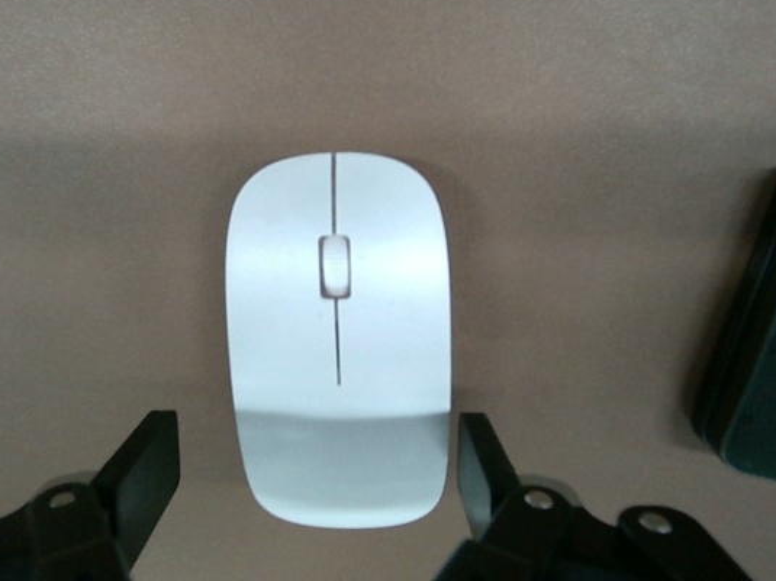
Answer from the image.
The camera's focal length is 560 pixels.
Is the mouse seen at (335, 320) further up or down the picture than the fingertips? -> Up
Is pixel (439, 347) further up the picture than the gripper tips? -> Yes
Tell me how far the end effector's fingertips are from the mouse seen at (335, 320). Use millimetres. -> Around 52 millimetres
